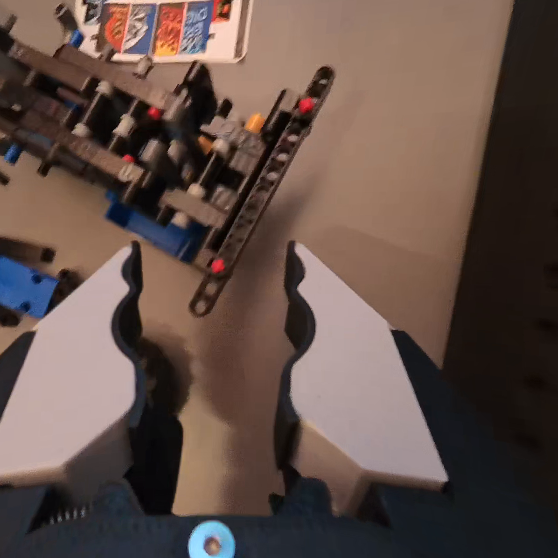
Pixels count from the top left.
Checking: how far is pixel [393, 153] from my camera right now (centimetres)? Number only.
Answer: 18.9
Can you tell how far pixel [15, 8] is from the camera (centimetres)? Number only.
Answer: 21.0
what is distance of pixel [78, 345] to the camera
Give it in centimetres. Number only.
Answer: 7.9
Quick one: pixel [22, 268] or pixel [238, 189], which is farther out from the camera?
Answer: pixel [22, 268]
What's the camera's distance to pixel [101, 432] (centimetres)? Number only.
Answer: 6.2
What's the camera depth reading for pixel [233, 288] (centimetres)? Number only.
Answer: 18.3
